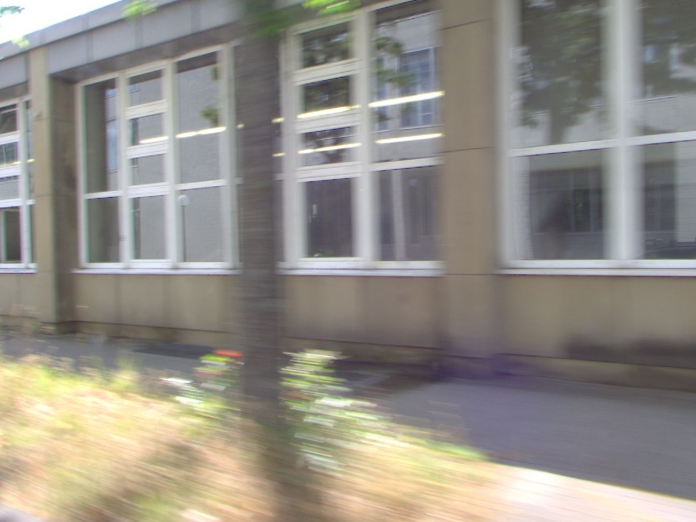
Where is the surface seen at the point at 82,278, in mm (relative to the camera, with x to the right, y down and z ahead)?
(-4524, 286, 10234)

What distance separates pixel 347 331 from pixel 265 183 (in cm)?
409

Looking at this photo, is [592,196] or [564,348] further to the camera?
[592,196]

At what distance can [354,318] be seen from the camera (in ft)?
23.4

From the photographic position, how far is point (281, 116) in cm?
340

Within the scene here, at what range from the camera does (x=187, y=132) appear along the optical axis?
33.8 feet

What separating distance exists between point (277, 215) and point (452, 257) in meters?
3.02

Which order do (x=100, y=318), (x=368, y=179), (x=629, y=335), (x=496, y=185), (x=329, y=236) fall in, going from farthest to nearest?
1. (x=329, y=236)
2. (x=100, y=318)
3. (x=368, y=179)
4. (x=496, y=185)
5. (x=629, y=335)

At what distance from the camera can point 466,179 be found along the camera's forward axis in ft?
19.3

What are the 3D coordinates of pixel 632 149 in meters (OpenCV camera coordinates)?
(2.78, -1.04, 5.45)

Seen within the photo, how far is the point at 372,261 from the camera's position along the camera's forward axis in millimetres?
7124

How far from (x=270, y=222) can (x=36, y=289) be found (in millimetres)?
9338

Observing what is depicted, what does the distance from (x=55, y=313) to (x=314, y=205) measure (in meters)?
7.16

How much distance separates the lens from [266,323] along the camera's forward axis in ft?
10.9

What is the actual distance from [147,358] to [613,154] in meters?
6.13

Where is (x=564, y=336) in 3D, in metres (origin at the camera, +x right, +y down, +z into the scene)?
(2.19, 0.73, 5.70)

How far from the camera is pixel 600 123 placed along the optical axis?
592 centimetres

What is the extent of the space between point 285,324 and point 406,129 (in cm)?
1127

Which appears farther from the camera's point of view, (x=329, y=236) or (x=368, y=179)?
(x=329, y=236)

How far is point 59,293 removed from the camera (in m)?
10.1

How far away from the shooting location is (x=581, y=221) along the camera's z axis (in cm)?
889

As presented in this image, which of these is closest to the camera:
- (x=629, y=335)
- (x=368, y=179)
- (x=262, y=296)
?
(x=262, y=296)

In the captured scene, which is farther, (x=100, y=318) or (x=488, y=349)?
(x=100, y=318)
